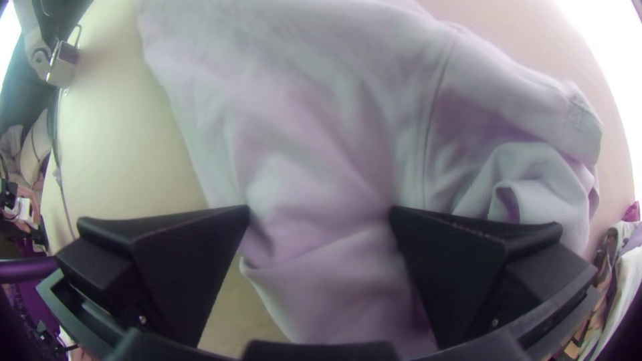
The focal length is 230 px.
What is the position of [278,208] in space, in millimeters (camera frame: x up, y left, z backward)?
(-27, 21, -108)

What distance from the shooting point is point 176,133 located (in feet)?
0.495

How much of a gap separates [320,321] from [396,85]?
0.445 feet

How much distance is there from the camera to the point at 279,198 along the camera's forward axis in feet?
0.358

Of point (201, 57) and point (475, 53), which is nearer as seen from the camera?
point (475, 53)

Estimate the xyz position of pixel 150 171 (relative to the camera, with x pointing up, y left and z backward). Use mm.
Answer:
(-15, 142, -151)

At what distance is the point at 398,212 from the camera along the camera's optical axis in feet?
0.319

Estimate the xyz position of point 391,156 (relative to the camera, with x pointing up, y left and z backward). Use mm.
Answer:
(-1, -36, -115)

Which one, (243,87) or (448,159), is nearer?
(448,159)

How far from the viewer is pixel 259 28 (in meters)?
0.132

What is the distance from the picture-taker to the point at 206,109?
0.129 metres

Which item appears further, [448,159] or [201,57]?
[201,57]

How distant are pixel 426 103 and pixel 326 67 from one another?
2.29 inches

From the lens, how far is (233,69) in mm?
132

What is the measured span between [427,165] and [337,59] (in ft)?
0.248

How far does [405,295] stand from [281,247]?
73mm

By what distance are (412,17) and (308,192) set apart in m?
0.114

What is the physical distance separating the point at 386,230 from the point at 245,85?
11.4cm

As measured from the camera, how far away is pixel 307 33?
125 mm

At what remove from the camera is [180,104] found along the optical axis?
137mm

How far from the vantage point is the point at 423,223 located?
0.251 ft
